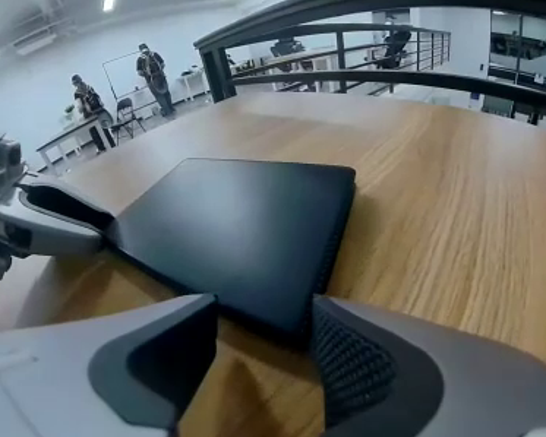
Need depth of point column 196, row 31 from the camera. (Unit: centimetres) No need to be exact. 413
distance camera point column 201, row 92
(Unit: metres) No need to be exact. 5.03
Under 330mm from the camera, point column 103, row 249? yep
